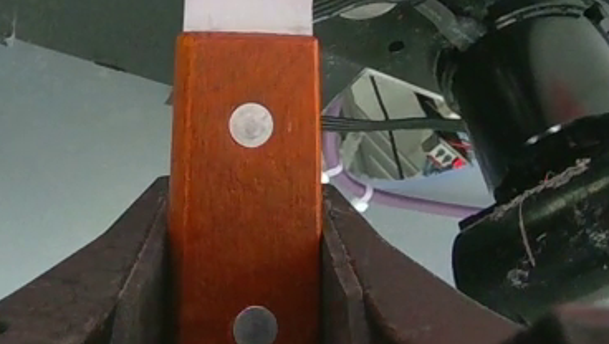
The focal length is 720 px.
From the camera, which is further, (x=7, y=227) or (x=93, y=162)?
(x=7, y=227)

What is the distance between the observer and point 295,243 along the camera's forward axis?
0.11 meters

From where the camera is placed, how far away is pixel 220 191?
109mm

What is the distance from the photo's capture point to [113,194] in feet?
1.11

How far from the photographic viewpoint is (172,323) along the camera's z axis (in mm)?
106

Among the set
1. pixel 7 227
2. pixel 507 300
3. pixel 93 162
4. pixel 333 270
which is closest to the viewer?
pixel 333 270

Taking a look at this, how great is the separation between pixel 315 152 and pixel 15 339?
5.8cm

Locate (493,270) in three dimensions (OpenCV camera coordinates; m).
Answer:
(0.053, 0.027, 0.209)

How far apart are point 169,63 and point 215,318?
0.599 ft

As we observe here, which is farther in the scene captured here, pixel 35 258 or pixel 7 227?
pixel 35 258

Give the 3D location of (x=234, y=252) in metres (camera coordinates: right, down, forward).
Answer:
(-0.011, 0.012, 0.108)

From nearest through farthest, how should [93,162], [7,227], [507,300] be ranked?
1. [507,300]
2. [93,162]
3. [7,227]

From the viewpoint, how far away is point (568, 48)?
245mm

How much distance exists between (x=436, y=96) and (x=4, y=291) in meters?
0.26

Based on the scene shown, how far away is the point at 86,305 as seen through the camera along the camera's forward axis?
0.08m

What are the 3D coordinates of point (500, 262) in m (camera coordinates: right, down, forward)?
(0.054, 0.025, 0.207)

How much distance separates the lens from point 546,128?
238 millimetres

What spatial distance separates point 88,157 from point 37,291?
237mm

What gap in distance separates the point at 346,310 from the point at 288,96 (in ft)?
0.13

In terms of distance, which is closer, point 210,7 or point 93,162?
point 210,7

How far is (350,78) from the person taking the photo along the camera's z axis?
298 mm

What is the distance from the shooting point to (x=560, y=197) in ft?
0.66

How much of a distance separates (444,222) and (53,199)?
20.9 centimetres
